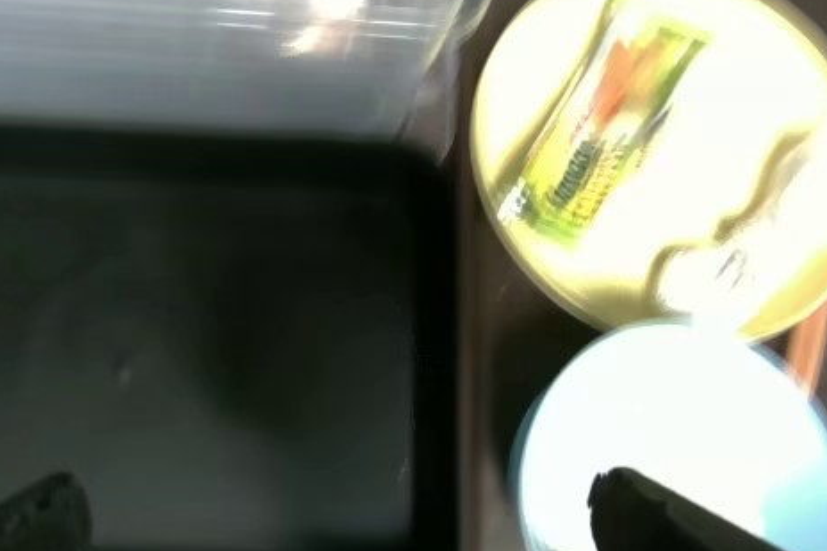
(1) Looking at this image, would you say the black tray @ column 131, row 309 sits within 10 cm of the gripper's fingertips in a direct line? (yes/no)
Solution: no
(2) Which way must the yellow plate @ column 769, row 82 move to be centred horizontally in the photo, right or left?
Solution: left
(3) As seen in the frame, should the yellow plate @ column 769, row 82 be carried up or down to reach the black tray @ column 131, row 309?
Solution: down
(4) For a robot that picked up the light-blue bowl @ column 665, row 380, which way would it carry it to reach the black tray @ column 131, row 309, left or right in the frame?
Solution: left
(5) I need the image direction: is the yellow plate @ column 769, row 82 up or down from the light-blue bowl @ column 665, row 380 in this shot?
Solution: up
